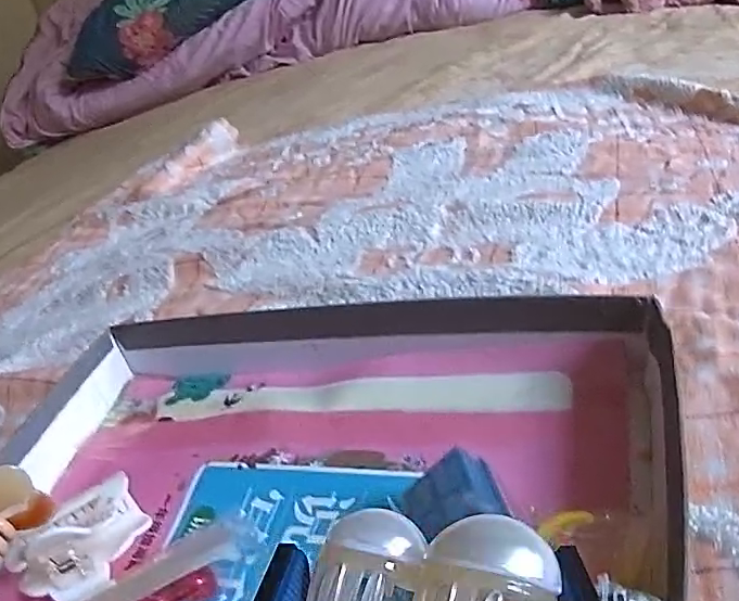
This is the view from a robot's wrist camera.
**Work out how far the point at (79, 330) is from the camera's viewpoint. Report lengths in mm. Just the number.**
479

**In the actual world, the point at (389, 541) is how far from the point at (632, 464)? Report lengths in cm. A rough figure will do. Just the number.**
16

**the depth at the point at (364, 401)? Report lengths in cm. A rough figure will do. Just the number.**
31

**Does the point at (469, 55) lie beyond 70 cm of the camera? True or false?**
True.

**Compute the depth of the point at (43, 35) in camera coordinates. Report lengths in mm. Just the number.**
1615

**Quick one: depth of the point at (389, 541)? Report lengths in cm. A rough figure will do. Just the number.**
11

